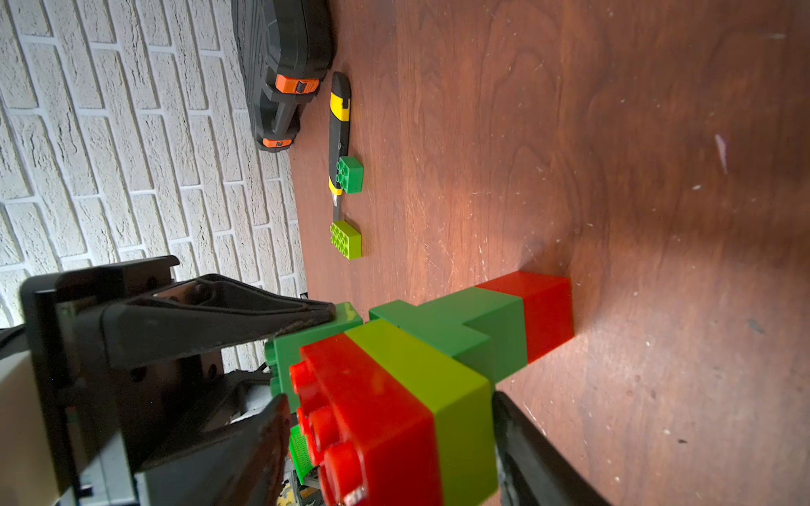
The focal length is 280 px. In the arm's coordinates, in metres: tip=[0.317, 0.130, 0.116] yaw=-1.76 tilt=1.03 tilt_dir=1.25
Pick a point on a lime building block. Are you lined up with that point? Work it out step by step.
Lime building block: pixel (448, 387)
Where the gripper would land if lowered straight down: (520, 340)
Offset right in the picture: about 0.018 m (as if seen from straight overhead; perspective puts the point's pixel left of the landing spot)
Offset up in the picture: about 0.020 m (as if seen from straight overhead; perspective puts the point's pixel below the landing spot)
Picture right, in the arm's axes = (cos(yaw), sin(yaw)) = (cos(-1.76), sin(-1.76)) = (-0.188, -0.982)
Picture up, in the arm's axes = (-sin(yaw), cos(yaw)) = (0.982, -0.188)
Move = offset right * picture right + offset up * picture up = 0.018 * (-0.188, -0.982) + 0.020 * (0.982, -0.188) = (0.016, -0.021) m
Target = tip + move = (0.317, 0.130) + (0.016, -0.021) = (0.333, 0.109) m
Distance to move = sqrt(0.016^2 + (-0.021)^2) = 0.026 m
Lined up (within 0.02 m)? 0.026 >= 0.02, so no
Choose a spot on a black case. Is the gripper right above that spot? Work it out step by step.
Black case: pixel (282, 30)
Where the gripper would land if lowered straight down: (520, 340)
Offset right in the picture: about -0.315 m
Offset up in the picture: about 0.181 m
Picture right, in the arm's axes = (cos(yaw), sin(yaw)) = (cos(-1.76), sin(-1.76)) = (-0.188, -0.982)
Picture up, in the arm's axes = (-sin(yaw), cos(yaw)) = (0.982, -0.188)
Move = offset right * picture right + offset up * picture up = -0.315 * (-0.188, -0.982) + 0.181 * (0.982, -0.188) = (0.237, 0.275) m
Target = tip + move = (0.317, 0.130) + (0.237, 0.275) = (0.554, 0.405) m
Distance to move = sqrt(0.237^2 + 0.275^2) = 0.363 m
Lined up (within 0.02 m)? 0.363 >= 0.02, so no
